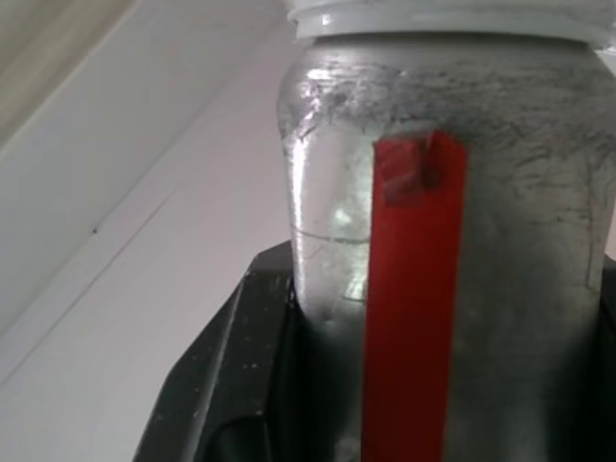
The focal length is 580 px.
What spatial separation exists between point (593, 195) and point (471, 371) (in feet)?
0.078

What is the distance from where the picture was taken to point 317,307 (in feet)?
0.225

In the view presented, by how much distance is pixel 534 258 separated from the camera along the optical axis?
0.060m

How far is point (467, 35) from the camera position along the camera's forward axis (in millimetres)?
60

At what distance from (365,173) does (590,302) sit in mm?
31

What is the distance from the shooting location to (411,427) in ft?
0.207

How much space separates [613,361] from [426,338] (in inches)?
0.92

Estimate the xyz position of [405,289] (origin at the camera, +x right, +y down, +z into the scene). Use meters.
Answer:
(0.010, 0.006, 0.059)

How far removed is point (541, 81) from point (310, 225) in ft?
0.098

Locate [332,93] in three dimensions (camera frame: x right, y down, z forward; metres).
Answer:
(0.003, -0.015, 0.063)

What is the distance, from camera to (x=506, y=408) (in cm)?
6.5

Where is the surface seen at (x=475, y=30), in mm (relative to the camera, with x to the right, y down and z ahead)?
(18, -21, 58)

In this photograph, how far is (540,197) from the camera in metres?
0.059

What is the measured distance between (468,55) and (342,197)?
2.0 cm

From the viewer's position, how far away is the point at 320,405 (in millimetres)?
72

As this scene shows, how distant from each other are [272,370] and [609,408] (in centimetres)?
3.9

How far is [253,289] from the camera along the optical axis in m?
0.076

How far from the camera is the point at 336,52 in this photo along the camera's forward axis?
0.065 meters
